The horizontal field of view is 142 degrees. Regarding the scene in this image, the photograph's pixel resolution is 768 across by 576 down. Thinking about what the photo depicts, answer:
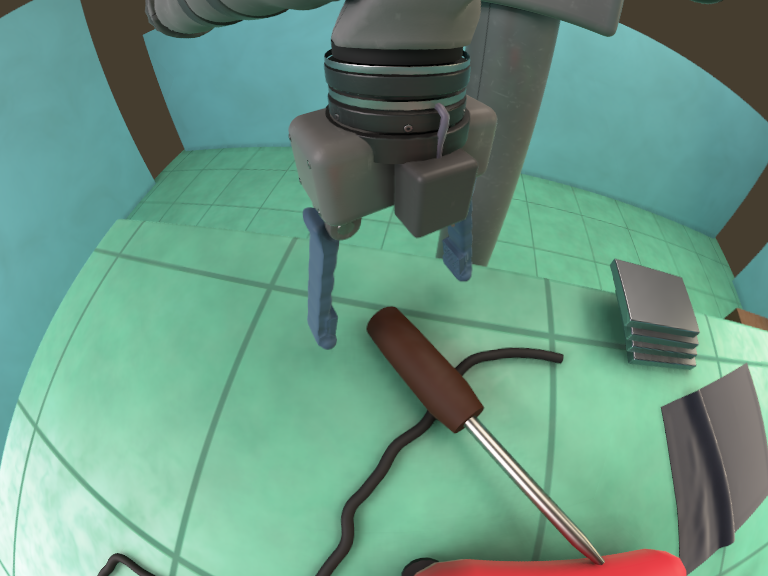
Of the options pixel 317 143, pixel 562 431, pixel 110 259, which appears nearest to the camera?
pixel 317 143

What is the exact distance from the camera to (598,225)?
1.49m

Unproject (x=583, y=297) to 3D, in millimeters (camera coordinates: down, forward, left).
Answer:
(11, 307, -230)

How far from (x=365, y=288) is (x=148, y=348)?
26.0 cm

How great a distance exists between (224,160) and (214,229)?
1975mm

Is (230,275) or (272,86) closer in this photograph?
(230,275)

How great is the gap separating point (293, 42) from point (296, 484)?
6.354ft

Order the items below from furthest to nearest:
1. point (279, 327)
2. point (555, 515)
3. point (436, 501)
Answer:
point (279, 327) → point (436, 501) → point (555, 515)

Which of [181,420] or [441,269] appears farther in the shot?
[441,269]

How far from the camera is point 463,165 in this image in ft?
0.39

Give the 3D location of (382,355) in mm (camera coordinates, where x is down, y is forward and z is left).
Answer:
(61, 277, 1)

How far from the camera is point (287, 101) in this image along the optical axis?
1646 millimetres

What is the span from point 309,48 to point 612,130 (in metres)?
1.78

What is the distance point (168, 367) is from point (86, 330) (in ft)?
0.61

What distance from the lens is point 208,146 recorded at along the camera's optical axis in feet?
6.63

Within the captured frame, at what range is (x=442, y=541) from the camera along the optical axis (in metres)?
0.18

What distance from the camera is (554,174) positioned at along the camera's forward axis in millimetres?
1666

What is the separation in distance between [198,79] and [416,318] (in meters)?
2.31

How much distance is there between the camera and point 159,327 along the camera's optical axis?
0.29 metres

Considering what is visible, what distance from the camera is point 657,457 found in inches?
7.68

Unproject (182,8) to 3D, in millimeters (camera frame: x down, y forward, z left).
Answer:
(-186, 114, 134)

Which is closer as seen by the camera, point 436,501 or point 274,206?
point 436,501

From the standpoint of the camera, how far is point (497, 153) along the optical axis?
492 mm
